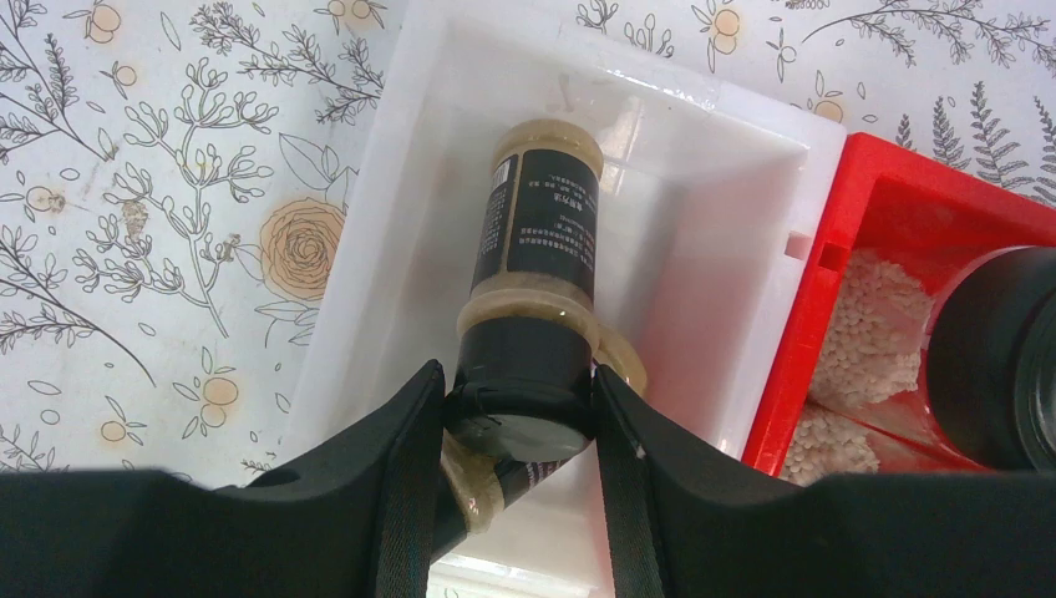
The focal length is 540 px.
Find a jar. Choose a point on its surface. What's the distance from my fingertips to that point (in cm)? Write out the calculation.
Where the fingertips would meet: pixel (522, 372), depth ≈ 14.9 cm
Jar: pixel (929, 370), depth ≈ 14.0 cm
Forward = object depth - fingertip depth = 14.0 - 14.9 = -0.9 cm
Right of the fingertips ≈ 10.8 cm
Down from the fingertips ≈ -0.1 cm
Straight-line distance = √(forward² + right² + down²) = √((-0.9)² + 10.8² + (-0.1)²) = 10.8 cm
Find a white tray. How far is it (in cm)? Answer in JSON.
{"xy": [720, 156], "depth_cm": 16.6}
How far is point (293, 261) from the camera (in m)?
0.21
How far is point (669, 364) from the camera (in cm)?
18.8
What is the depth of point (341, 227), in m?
0.21
